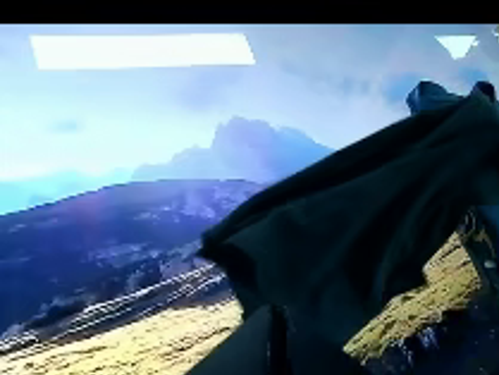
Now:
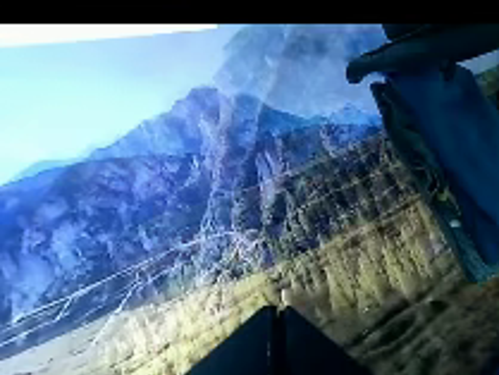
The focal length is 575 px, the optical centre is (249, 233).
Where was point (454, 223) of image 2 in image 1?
[489, 263]
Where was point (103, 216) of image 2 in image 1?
[155, 234]
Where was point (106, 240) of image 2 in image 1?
[157, 254]
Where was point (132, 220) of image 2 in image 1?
[181, 239]
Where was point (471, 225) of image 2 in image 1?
out of view
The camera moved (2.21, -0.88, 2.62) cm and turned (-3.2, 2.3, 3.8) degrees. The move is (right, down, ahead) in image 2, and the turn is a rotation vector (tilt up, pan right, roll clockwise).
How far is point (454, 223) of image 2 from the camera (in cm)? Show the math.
Match in image 1: (489, 263)
Lens distortion: small
With the camera's turn undone = (489, 263) rotated by (3.2, -2.3, -3.8) degrees = (463, 216)
Disparity in x = 463 − 454 = 9 px, too small to triangulate
Estimated depth ≈ 74.5 cm
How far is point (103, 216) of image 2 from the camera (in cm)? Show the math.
Match in image 1: (155, 234)
Lens distortion: small
With the camera's turn undone = (155, 234) rotated by (3.2, -2.3, -3.8) degrees = (130, 209)
Disparity in x = 130 − 103 = 27 px
Pixels from centre = 130 − 249 = -119 px
Depth = (focal length × move right − pixels from centre × move ahead) ÷ disparity = (575 × 2.21 − (-119) × 2.62) ÷ 27 = (1270.75 − (-311.78)) ÷ 27 = 1582.53 ÷ 27 = 58.6 cm
